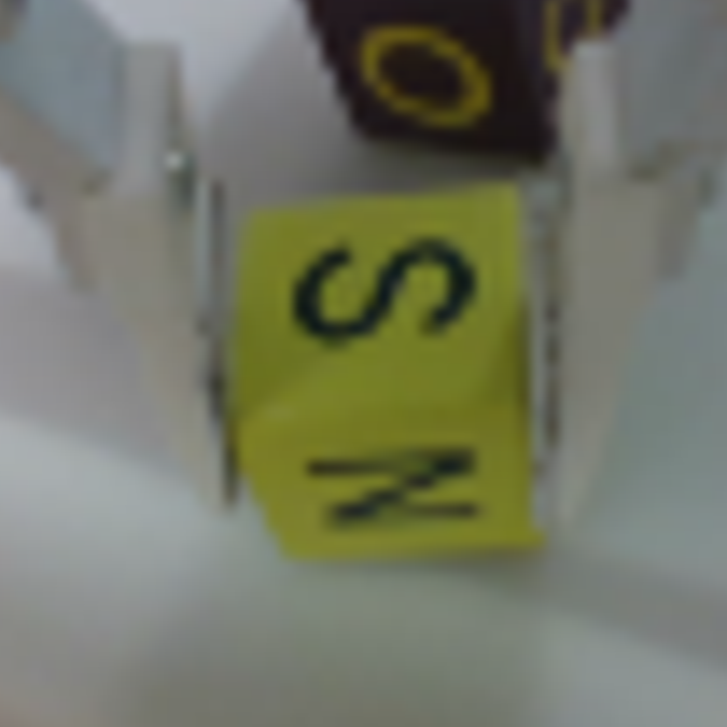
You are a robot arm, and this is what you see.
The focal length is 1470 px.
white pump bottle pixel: not in the image
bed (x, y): not found
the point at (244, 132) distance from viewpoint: 22 centimetres
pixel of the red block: no red block in view
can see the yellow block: yes
